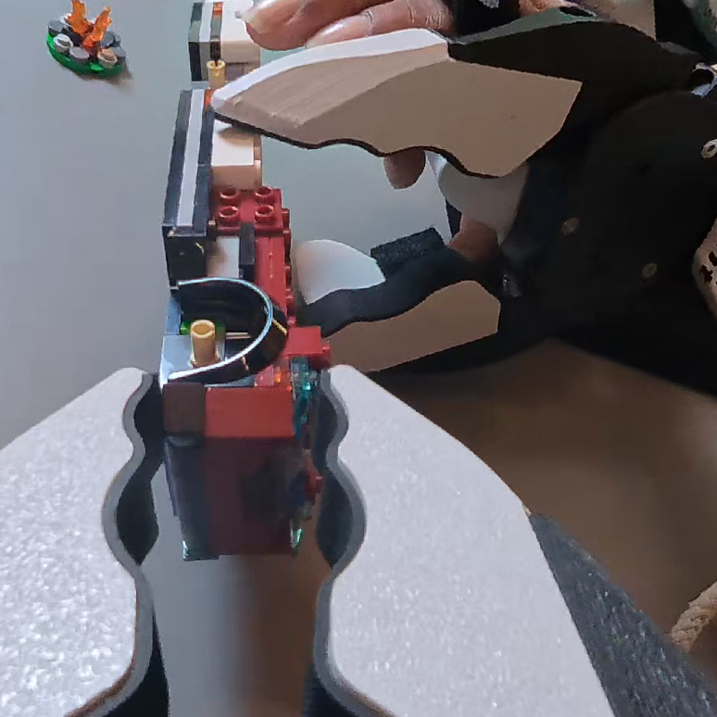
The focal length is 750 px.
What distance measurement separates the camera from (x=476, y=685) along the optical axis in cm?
7.2

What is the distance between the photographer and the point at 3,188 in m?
0.24

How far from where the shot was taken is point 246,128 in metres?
0.18

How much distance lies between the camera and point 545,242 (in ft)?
0.78

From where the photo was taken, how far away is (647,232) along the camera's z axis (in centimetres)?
24.6

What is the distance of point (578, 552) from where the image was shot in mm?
92
